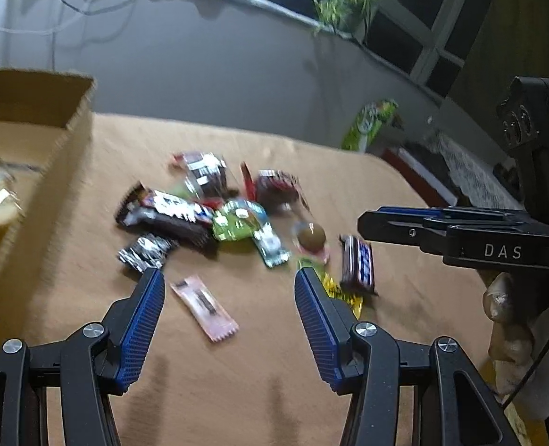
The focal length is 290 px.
the spot at (431, 144) distance from lens (m)	1.201
distance camera to the spot at (286, 236) (m)	0.269
the spot at (144, 374) to the spot at (431, 144) straight line (m)	1.419
